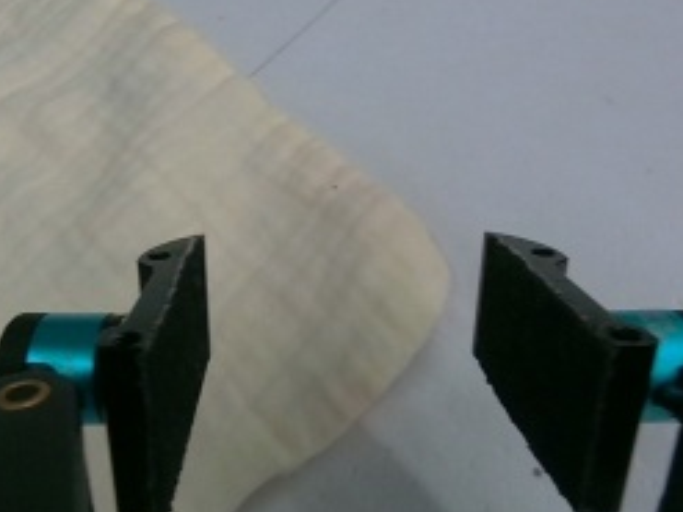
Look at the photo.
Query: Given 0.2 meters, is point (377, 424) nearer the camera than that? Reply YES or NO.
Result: YES.
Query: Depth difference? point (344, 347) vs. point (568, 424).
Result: 0.060 meters.
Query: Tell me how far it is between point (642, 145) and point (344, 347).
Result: 0.092 meters.
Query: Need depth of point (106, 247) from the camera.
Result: 0.154 meters.
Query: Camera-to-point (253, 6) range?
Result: 0.193 meters.
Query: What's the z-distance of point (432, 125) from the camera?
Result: 0.166 meters.
